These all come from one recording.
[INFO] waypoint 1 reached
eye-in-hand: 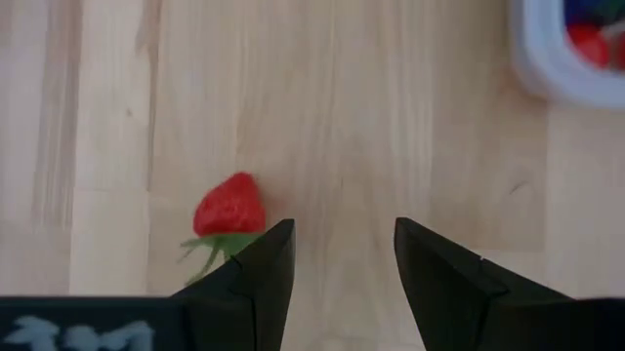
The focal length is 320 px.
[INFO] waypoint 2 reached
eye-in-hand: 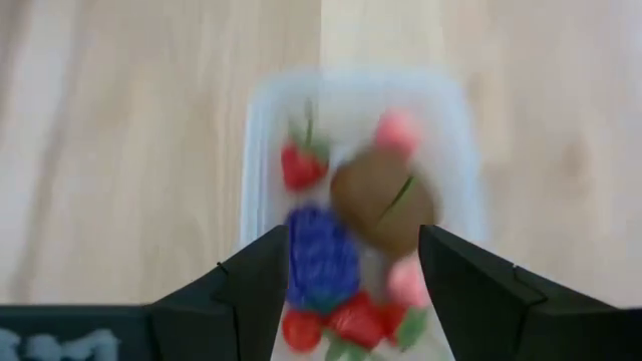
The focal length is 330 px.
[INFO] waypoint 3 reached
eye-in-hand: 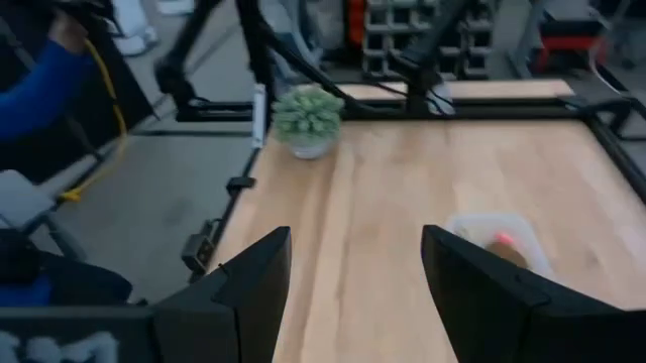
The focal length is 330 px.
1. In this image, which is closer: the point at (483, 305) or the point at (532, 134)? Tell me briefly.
The point at (483, 305) is closest.
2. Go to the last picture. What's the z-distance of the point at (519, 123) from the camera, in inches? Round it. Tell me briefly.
Depth: 29 inches.
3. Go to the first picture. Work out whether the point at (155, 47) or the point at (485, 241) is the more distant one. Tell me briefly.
Looks like the point at (155, 47).
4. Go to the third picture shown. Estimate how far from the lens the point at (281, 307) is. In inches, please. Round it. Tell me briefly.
That's 4 inches.
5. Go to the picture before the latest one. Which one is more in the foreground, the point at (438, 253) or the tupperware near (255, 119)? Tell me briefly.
The point at (438, 253).
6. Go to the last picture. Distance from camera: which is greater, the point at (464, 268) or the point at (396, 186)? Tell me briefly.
That's the point at (396, 186).
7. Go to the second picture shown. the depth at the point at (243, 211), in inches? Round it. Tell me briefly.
Maybe 9 inches.
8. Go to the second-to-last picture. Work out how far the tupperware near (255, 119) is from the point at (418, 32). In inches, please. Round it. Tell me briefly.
6 inches or so.
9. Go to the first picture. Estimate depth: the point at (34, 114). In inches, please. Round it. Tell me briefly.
Close to 7 inches.
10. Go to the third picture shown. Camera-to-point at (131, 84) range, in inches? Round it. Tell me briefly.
It's 83 inches away.
